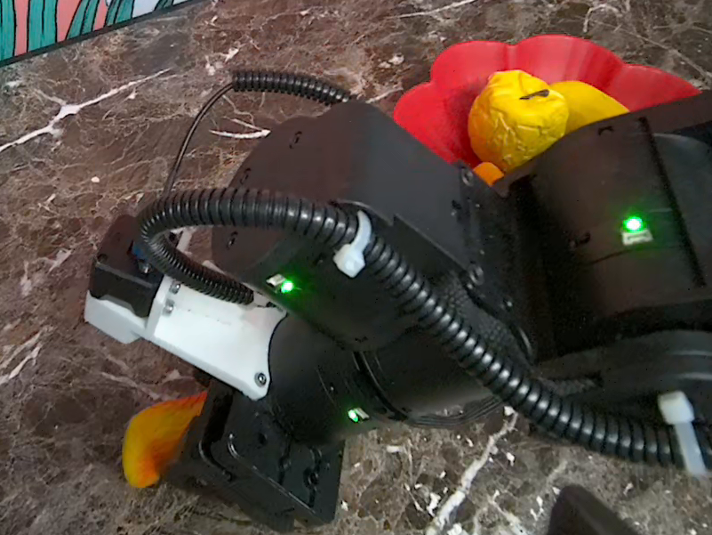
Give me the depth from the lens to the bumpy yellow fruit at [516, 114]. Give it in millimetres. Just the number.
449
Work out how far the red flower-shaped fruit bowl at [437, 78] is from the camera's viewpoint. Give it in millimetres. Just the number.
509
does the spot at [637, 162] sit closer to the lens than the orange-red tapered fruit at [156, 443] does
Yep.
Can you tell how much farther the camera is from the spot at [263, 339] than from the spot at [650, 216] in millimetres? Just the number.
71
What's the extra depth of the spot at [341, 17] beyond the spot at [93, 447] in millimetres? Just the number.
245
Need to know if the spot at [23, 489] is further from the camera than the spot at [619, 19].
Nope.
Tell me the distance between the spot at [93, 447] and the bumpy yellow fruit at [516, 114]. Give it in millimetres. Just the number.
353
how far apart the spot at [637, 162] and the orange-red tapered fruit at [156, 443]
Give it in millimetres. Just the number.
264
